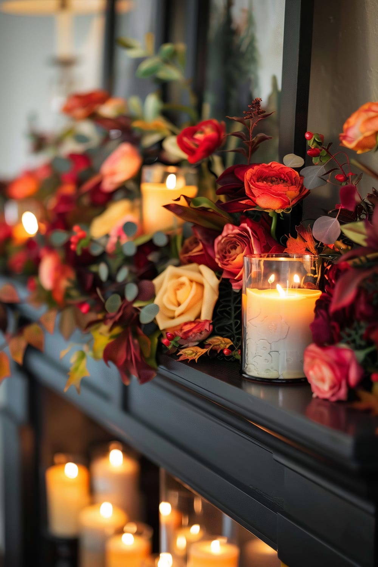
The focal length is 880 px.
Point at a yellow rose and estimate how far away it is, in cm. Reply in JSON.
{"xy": [185, 294], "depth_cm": 98.3}
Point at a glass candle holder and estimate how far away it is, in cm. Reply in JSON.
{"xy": [277, 314], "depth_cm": 87.6}
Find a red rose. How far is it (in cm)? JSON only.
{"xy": [242, 247], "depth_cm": 95.7}
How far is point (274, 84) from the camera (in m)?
1.125
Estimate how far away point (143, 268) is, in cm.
110.3
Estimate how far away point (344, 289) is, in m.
0.787
